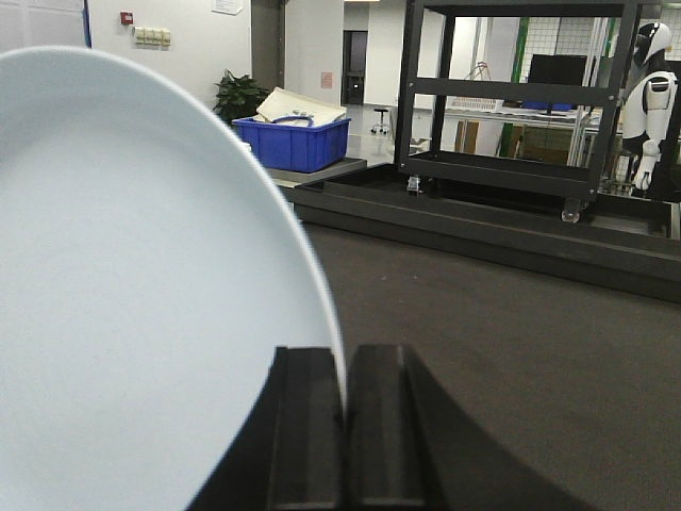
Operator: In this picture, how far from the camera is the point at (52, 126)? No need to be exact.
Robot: Roughly 16 centimetres
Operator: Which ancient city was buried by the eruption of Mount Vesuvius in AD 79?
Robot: Pompeii
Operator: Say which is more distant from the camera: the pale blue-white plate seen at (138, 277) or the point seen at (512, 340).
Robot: The point seen at (512, 340)
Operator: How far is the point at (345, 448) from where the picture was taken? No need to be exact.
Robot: Roughly 8 centimetres
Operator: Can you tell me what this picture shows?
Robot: A large, smooth, pale blue-white rounded object fills the left side in front of a dark surface, with a black metal rack, a blue bin, a plant and a black-and-white humanoid robot in the room behind.
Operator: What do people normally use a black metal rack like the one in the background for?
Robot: It is normally used for storing or holding equipment and other items on its shelves.
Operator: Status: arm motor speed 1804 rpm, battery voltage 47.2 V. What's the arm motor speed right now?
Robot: The arm motor speed is 1804 rpm.
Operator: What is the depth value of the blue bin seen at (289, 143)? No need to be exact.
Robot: Roughly 191 centimetres
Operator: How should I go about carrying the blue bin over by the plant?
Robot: Hold it with both hands on opposite sides and keep it level so the things piled on top don't slide off.
